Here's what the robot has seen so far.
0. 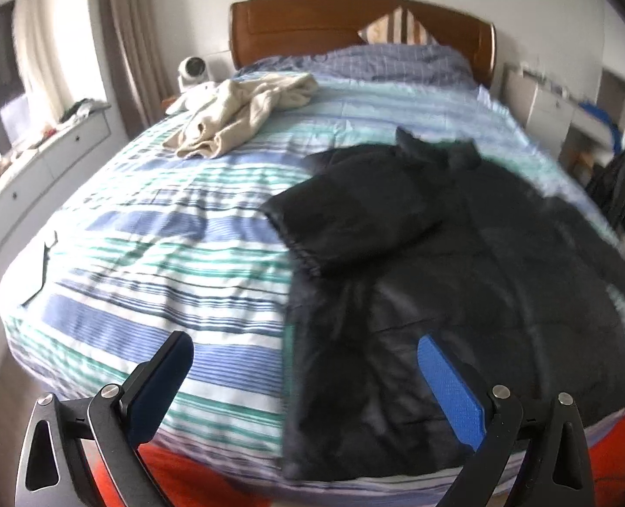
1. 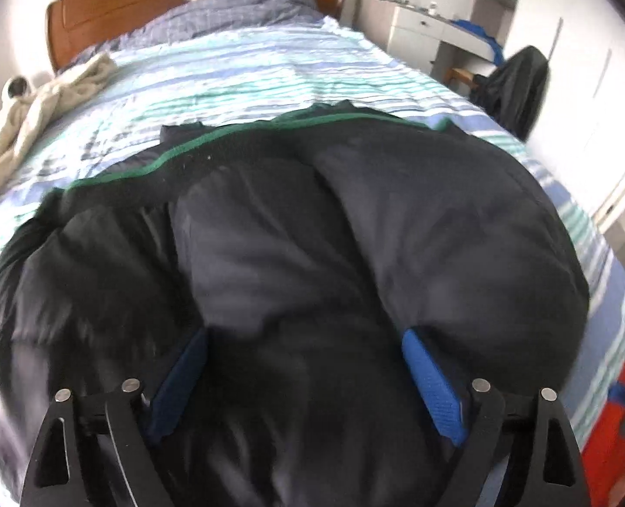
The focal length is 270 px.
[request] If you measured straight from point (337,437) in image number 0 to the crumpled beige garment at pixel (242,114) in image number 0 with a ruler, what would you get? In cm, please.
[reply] 75.7 cm.
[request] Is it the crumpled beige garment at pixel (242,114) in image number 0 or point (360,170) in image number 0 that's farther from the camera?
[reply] The crumpled beige garment at pixel (242,114) in image number 0.
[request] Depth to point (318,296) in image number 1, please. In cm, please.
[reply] 10.7 cm.
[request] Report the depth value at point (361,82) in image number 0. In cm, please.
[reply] 104.6 cm.
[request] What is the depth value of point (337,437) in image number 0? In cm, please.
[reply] 15.3 cm.
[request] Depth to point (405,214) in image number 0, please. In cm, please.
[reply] 32.3 cm.
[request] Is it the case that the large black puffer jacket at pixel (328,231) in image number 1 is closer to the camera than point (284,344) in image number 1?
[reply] No.
